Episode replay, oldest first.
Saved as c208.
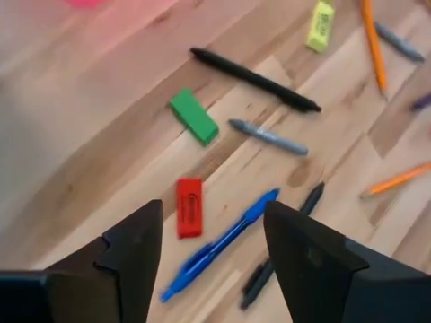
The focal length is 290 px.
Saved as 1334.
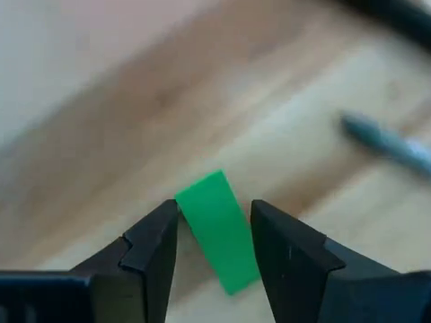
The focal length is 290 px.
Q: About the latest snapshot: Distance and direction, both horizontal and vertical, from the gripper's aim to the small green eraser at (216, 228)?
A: Translate 0.001 m left and 0.004 m down.
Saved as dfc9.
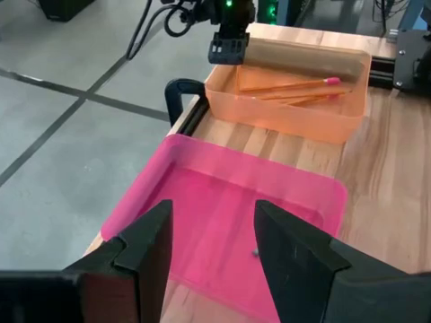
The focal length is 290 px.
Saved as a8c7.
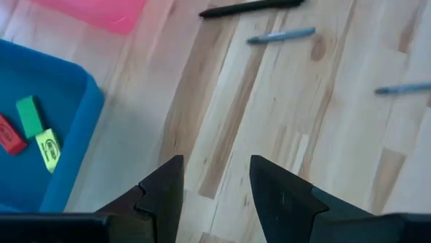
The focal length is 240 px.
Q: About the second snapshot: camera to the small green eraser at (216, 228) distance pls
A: 0.108 m.
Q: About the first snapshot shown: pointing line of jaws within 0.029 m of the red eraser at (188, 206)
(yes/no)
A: No
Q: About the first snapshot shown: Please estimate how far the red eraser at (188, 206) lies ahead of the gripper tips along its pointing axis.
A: Roughly 0.123 m ahead of the tips.
